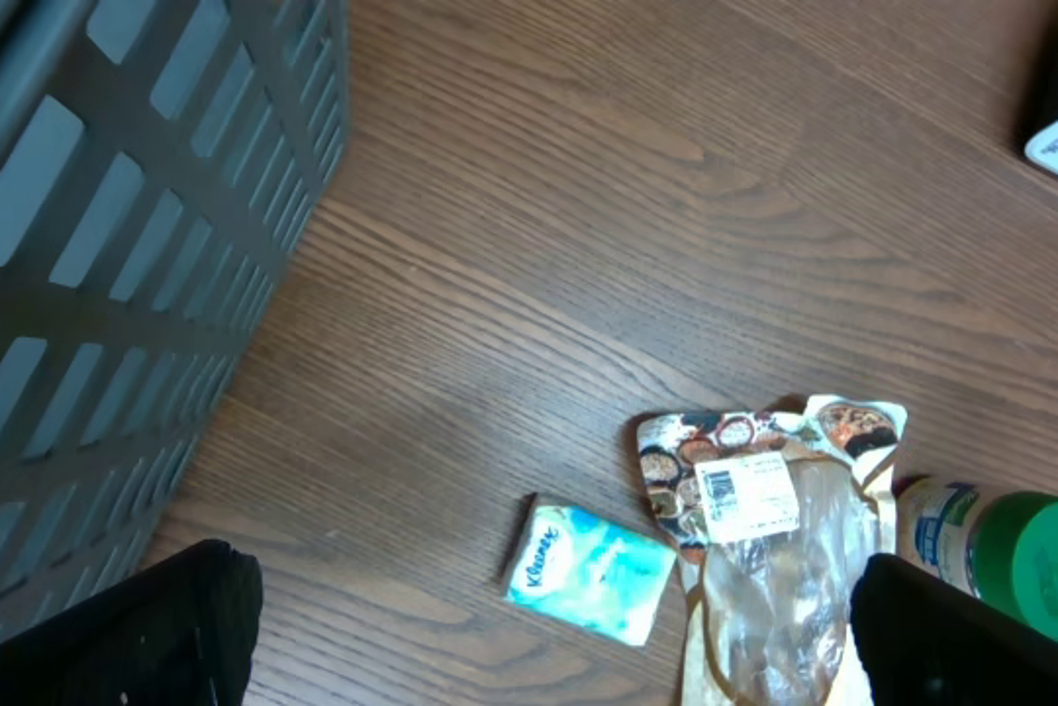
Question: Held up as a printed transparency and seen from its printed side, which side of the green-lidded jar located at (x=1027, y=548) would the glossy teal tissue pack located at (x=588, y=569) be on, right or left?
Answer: Left

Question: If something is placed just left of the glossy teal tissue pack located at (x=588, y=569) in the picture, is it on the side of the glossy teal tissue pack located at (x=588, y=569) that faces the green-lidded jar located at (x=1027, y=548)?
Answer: No

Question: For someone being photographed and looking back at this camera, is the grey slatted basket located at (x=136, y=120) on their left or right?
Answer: Right

